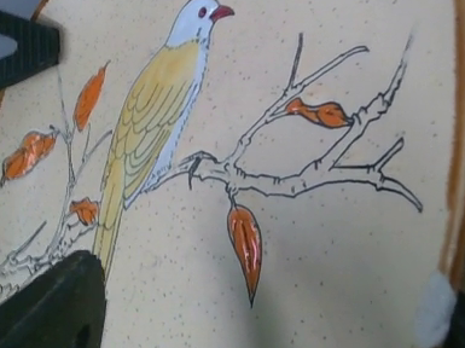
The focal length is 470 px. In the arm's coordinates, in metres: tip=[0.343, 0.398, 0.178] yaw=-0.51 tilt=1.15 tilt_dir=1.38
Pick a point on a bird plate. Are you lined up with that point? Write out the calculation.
Bird plate: pixel (251, 131)
Where the gripper would land if lowered vertically: (253, 284)
Error right in the image ≈ 0.005 m
Error up in the image ≈ 0.032 m
Image right, in the arm's axes = (cos(yaw), sin(yaw)) = (cos(-0.51), sin(-0.51)) = (0.873, -0.488)
Image up, in the arm's axes = (-sin(yaw), cos(yaw)) = (0.488, 0.873)
Move = error right × image right + error up × image up = 0.005 × (0.873, -0.488) + 0.032 × (0.488, 0.873) = (0.020, 0.025) m
Target = tip + move = (0.343, 0.398) + (0.020, 0.025) = (0.363, 0.423) m
Length of the move = √(0.020² + 0.025²) = 0.032 m
Lined up (within 0.02 m)? 0.032 ≥ 0.02, so no
